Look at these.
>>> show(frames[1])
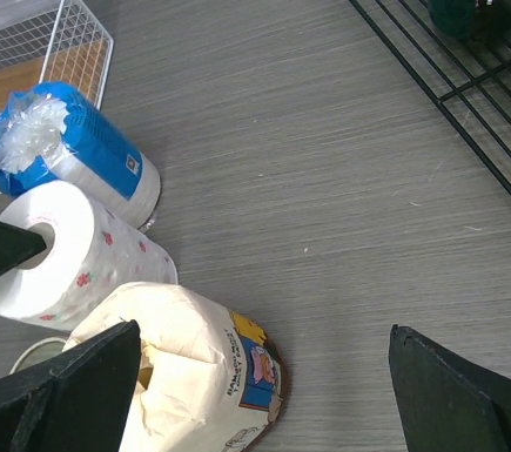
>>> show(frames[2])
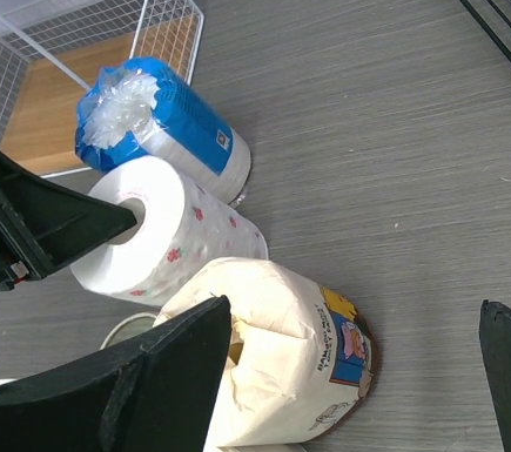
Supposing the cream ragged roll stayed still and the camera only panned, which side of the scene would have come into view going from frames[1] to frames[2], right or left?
Left.

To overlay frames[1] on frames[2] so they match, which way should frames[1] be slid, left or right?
Right.

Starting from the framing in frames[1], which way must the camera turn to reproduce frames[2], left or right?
Left.

